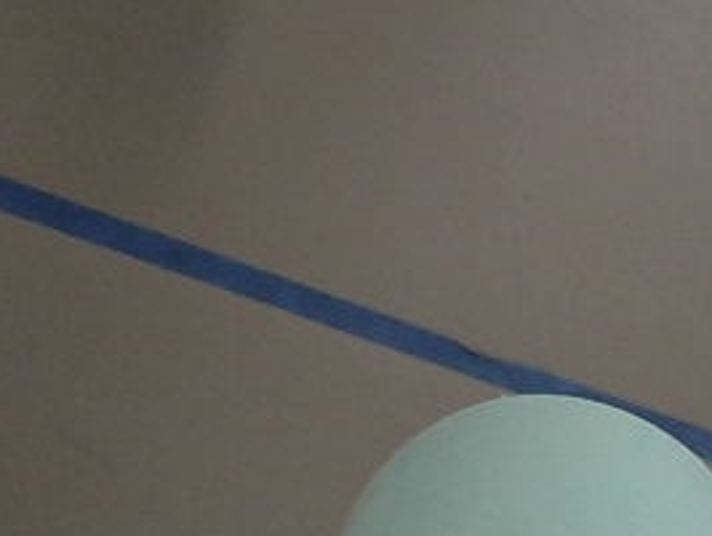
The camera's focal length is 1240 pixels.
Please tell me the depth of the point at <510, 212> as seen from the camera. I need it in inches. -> 16.2 inches
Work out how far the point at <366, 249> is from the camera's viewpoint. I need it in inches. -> 15.8 inches
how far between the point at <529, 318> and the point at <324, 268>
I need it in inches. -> 2.8 inches
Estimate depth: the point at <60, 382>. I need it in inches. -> 15.0 inches
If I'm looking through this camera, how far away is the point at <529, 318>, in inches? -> 16.3 inches
